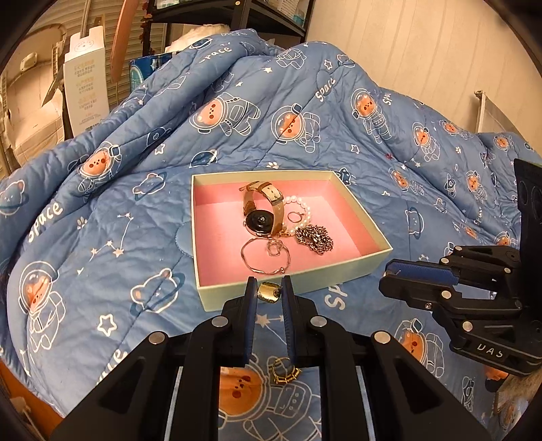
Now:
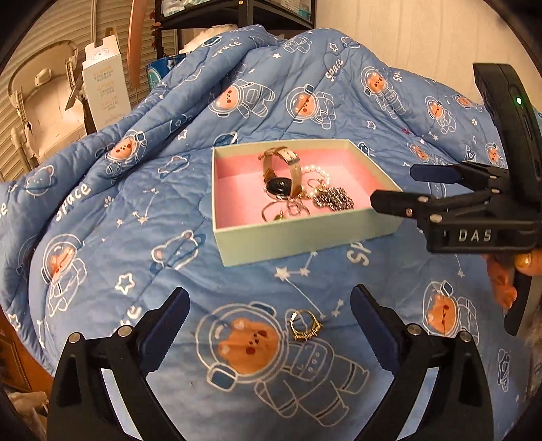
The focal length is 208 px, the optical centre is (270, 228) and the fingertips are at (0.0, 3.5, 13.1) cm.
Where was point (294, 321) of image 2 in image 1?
[275, 367]
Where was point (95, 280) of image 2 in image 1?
[74, 316]
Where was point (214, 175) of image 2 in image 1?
[194, 205]
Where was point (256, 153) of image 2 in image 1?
[237, 182]
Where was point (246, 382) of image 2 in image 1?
[235, 421]
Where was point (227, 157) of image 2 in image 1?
[207, 184]
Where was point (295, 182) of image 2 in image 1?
[277, 220]
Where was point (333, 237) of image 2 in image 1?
[313, 285]
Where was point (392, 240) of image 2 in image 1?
[368, 281]
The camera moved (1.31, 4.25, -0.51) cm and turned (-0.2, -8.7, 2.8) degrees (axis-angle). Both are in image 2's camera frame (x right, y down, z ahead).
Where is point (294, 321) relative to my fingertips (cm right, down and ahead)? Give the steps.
Same point in image 1: (275, 367)
Lens distortion: too large to triangulate
Depth ≈ 14.9 cm
Right of the camera ≈ 1.9 cm
Down from the camera ≈ 7.2 cm
Offset = (right, down, depth) − fingertips = (1.9, 7.2, 14.9) − (0.0, 3.5, 13.1) = (1.9, 3.7, 1.8) cm
If I closed now, would that point be between the fingertips? no
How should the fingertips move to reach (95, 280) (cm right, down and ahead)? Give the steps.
Same point in image 1: (74, 316)
Lens distortion: too large to triangulate
Depth ≈ 14.9 cm
Right of the camera ≈ -17.7 cm
Down from the camera ≈ 5.2 cm
Offset = (right, down, depth) − fingertips = (-17.7, 5.2, 14.9) − (0.0, 3.5, 13.1) = (-17.7, 1.7, 1.8) cm
If I closed now, would that point be between the fingertips? no
